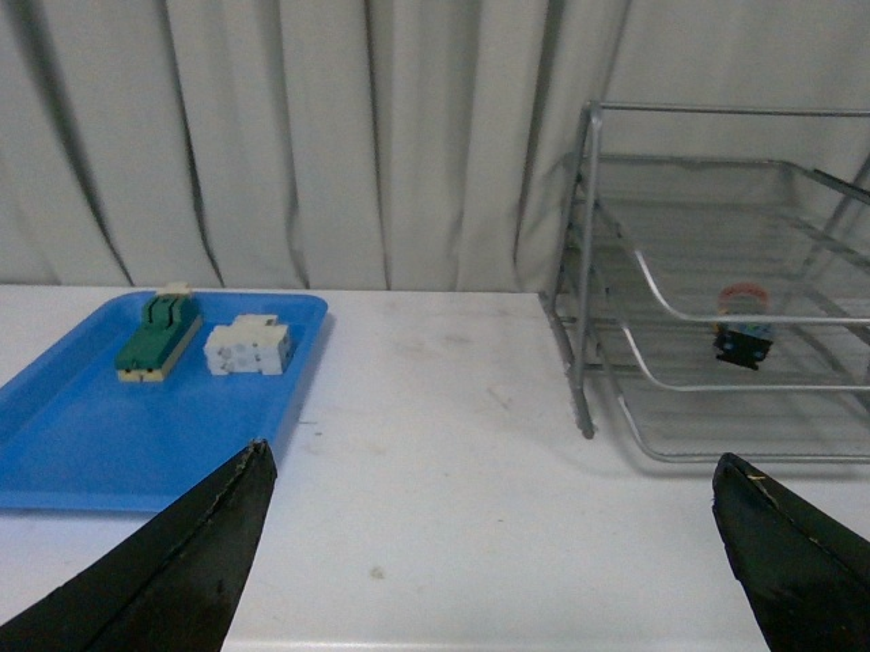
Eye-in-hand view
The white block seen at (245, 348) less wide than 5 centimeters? No
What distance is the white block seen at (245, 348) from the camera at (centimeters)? 56
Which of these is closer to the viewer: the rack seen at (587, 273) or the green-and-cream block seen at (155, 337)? rack
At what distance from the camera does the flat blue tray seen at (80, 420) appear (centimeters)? 52
